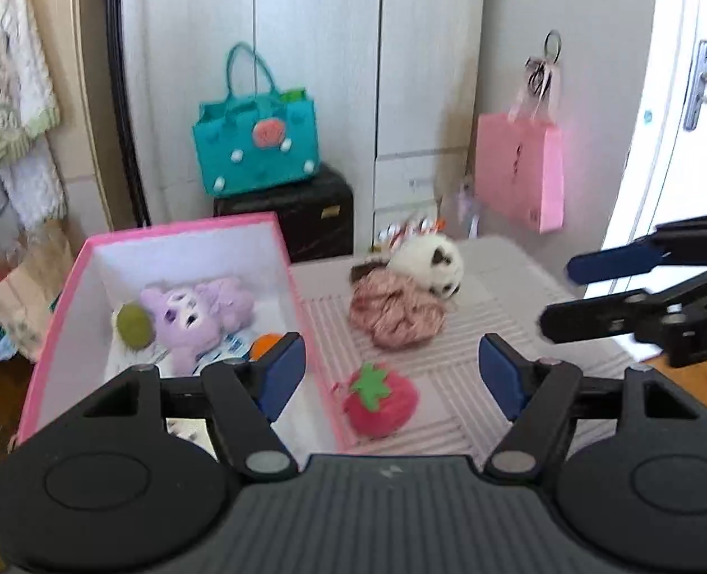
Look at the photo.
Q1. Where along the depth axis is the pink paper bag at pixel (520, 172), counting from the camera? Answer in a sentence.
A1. The pink paper bag at pixel (520, 172) sits about 98.6 cm away.

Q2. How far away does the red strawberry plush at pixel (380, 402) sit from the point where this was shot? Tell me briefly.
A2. 32.4 cm from the camera.

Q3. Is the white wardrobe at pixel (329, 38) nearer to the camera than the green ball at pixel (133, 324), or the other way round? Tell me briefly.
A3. the green ball

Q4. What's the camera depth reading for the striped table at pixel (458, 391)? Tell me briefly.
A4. 37.5 cm, roughly.

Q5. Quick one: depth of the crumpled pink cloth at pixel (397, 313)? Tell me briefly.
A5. Roughly 42.2 cm.

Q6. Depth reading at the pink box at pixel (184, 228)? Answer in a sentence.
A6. It's roughly 39.5 cm from the lens.

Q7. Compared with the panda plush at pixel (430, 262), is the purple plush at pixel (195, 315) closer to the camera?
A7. yep

